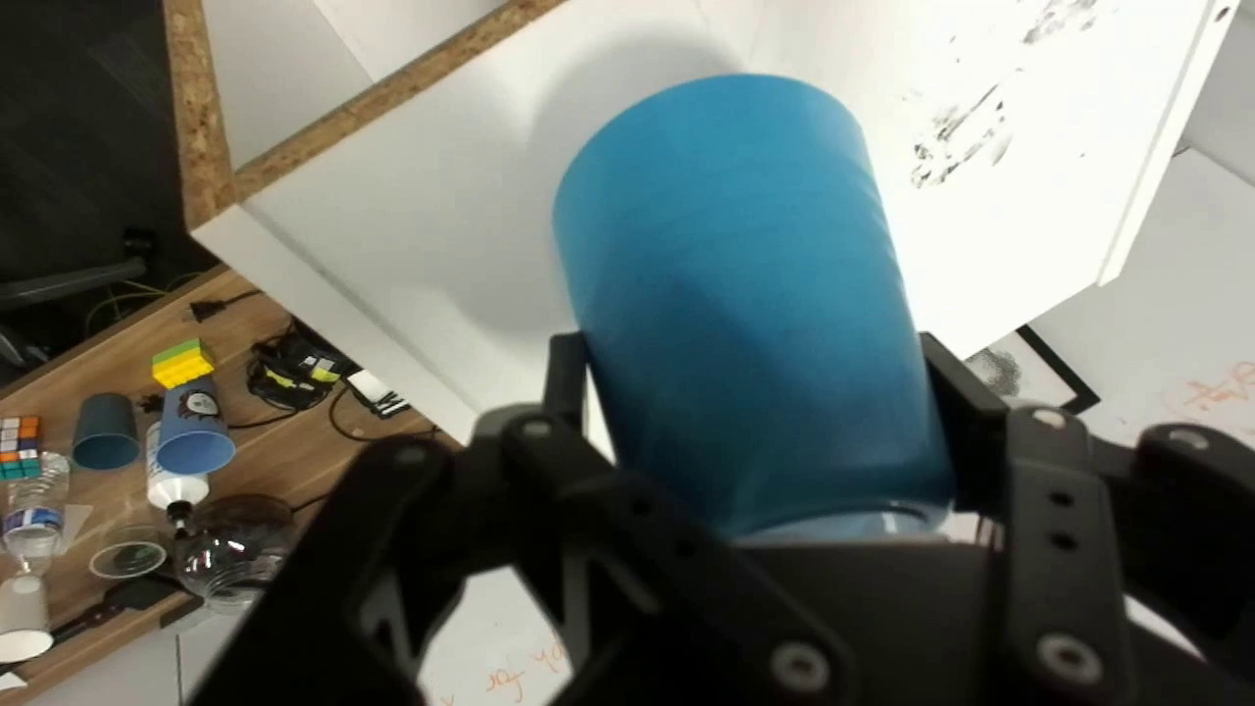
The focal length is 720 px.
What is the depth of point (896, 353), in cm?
13.1
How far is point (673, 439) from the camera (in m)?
0.129
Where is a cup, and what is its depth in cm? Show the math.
Pixel: (736, 266)
Edge pixels: (592, 368), (902, 282)
Apparent size = √((902 − 592)² + (368 − 282)²) = 322 px
Physical size ≈ 6.4 cm
Distance = focal length × physical size ÷ apparent size = 720 × 6.4 ÷ 322 = 14.3 cm
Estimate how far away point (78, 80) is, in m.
1.053
